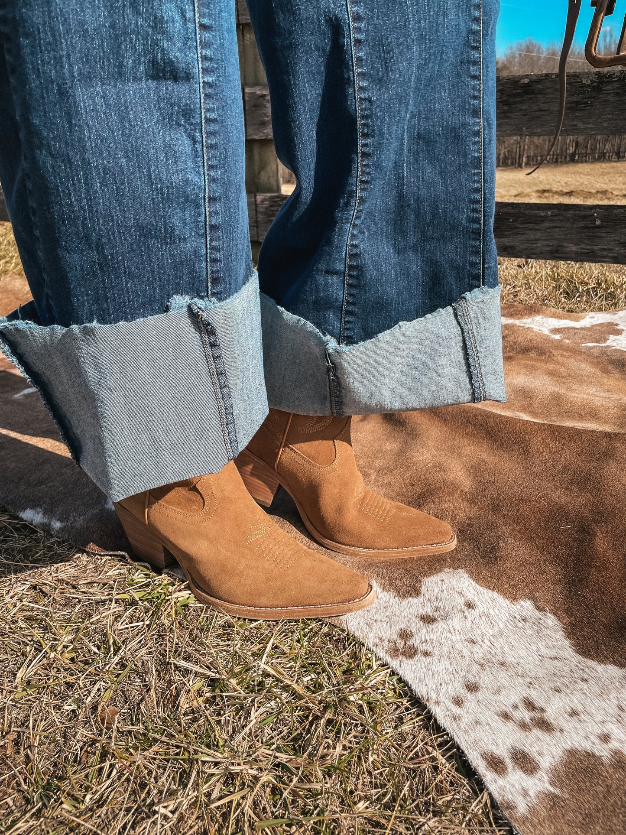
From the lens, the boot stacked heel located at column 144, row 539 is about 0.71 m away.
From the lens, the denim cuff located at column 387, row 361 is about 0.65 m away.
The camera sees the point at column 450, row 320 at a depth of 0.66 m.
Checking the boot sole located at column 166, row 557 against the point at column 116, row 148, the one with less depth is the point at column 116, row 148.
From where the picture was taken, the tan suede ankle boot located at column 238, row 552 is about 0.67 m away.
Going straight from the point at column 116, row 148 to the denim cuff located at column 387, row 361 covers 0.29 m.
